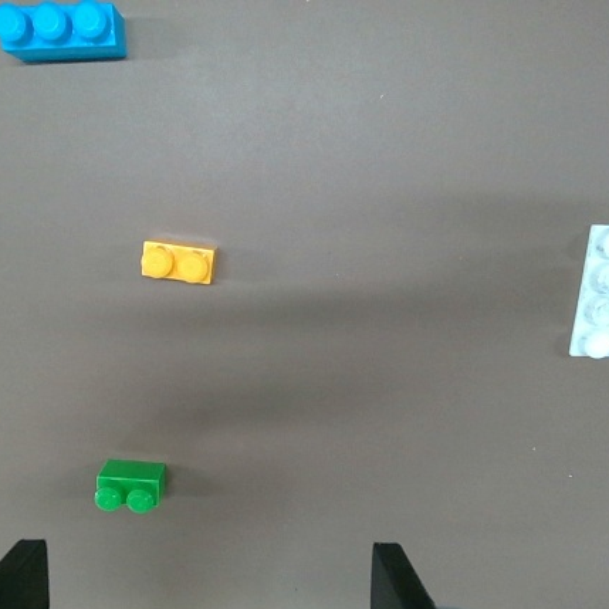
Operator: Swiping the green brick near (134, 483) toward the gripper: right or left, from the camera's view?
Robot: right
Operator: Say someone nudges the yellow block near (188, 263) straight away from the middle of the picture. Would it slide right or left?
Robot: left
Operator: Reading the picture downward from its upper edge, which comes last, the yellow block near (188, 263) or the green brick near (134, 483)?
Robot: the green brick
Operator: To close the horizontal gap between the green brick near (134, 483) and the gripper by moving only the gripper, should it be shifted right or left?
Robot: left
